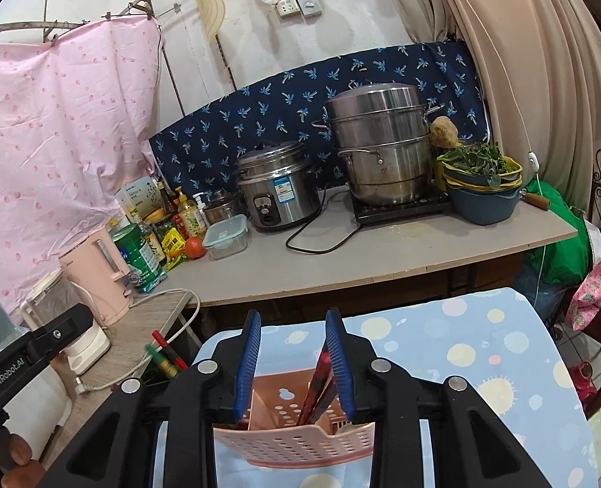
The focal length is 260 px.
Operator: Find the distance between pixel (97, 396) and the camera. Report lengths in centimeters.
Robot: 32.7
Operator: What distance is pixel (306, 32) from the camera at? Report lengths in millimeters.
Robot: 831
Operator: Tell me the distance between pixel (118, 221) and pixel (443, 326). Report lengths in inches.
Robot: 44.0
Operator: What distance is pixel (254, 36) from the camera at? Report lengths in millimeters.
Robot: 852
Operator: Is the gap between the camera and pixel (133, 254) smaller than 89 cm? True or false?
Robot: true
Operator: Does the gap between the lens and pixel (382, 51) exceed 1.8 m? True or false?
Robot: false
